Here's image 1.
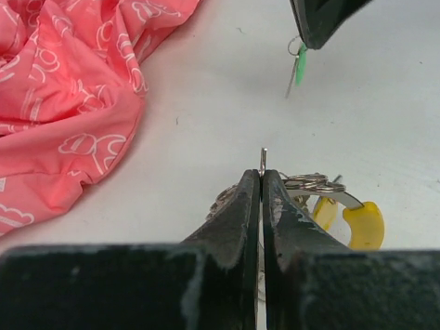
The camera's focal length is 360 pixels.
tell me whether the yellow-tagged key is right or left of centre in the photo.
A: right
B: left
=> A
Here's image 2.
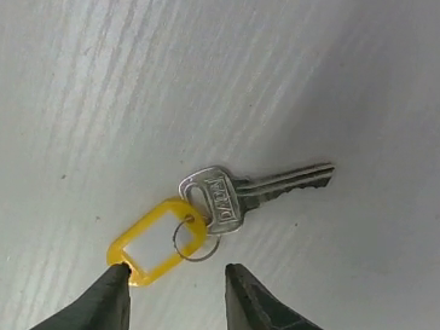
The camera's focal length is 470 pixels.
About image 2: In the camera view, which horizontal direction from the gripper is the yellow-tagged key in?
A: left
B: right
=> A
